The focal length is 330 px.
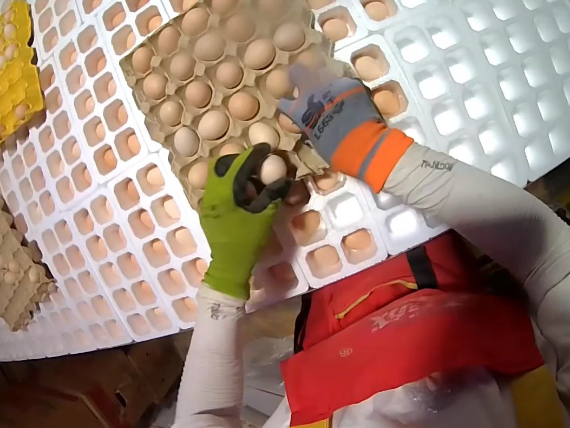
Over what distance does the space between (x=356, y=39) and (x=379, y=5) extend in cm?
9.3

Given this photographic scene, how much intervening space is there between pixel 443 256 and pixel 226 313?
0.36 meters

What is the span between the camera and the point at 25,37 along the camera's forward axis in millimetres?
459

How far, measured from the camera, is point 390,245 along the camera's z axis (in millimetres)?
464

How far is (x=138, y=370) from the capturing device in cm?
131.8

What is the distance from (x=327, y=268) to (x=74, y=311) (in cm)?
55.2

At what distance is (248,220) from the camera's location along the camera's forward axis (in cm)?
34.6

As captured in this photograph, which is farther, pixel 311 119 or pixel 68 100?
pixel 68 100

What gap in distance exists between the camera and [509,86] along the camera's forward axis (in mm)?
430

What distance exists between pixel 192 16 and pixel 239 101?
14.8 cm

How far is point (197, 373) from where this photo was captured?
0.35m

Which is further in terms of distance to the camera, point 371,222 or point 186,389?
point 371,222

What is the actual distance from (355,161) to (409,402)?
22.1 centimetres

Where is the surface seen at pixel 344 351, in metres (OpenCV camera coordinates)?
(0.056, 0.126, 0.281)

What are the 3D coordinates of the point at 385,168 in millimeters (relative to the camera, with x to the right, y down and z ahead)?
(95, -41, 302)

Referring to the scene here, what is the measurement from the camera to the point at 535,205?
0.838 feet

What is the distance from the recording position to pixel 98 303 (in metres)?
0.60

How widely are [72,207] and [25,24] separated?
426 millimetres

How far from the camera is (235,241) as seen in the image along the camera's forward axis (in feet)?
1.14

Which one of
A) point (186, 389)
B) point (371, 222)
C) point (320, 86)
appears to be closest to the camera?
point (320, 86)

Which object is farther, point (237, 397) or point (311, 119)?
point (237, 397)

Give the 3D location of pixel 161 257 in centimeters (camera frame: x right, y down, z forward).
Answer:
(-21.5, 8.0, 55.3)

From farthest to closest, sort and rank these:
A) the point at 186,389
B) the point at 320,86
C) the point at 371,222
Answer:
the point at 371,222 → the point at 186,389 → the point at 320,86
